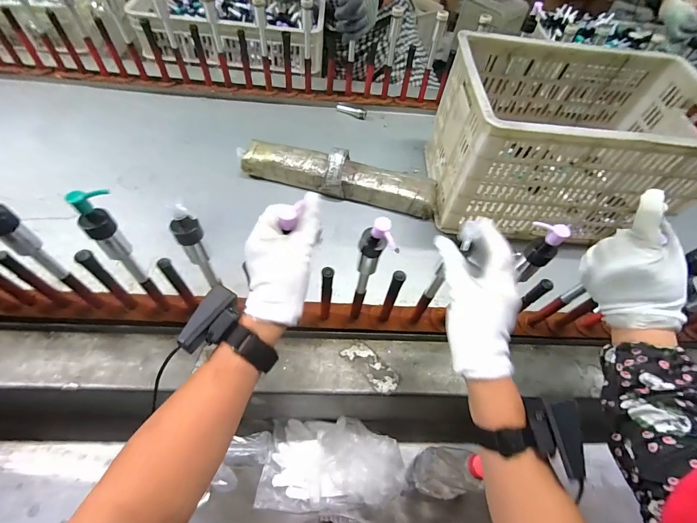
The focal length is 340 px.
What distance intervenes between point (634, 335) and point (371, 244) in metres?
0.317

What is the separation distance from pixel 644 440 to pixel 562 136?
0.430 meters

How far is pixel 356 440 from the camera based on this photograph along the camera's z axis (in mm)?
592

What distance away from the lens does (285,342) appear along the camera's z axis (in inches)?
21.55

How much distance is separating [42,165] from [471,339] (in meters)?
0.860

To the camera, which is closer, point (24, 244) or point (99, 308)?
point (24, 244)

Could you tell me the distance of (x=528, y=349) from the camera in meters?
0.579

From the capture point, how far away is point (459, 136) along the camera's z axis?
61.7 centimetres

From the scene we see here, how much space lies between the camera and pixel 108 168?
2.351 ft

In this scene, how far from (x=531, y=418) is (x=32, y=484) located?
0.750 meters

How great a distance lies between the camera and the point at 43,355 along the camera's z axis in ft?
1.616

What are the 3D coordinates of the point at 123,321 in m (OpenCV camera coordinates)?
(-0.354, 0.095, 0.527)

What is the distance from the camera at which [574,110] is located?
80.6 cm

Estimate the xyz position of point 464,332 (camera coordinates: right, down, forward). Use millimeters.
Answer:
(117, 71, 336)

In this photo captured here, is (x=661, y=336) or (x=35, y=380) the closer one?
(x=661, y=336)

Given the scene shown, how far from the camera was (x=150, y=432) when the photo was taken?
294 millimetres

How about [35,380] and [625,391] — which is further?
[35,380]

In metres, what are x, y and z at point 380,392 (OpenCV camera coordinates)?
(0.049, 0.201, 0.515)

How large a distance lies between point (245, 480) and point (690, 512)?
591mm

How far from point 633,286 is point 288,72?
840 millimetres

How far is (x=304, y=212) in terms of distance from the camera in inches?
14.02

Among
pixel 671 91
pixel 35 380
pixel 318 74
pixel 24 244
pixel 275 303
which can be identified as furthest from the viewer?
pixel 318 74

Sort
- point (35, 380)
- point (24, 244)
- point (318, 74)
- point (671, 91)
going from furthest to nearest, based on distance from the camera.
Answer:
point (318, 74)
point (671, 91)
point (35, 380)
point (24, 244)
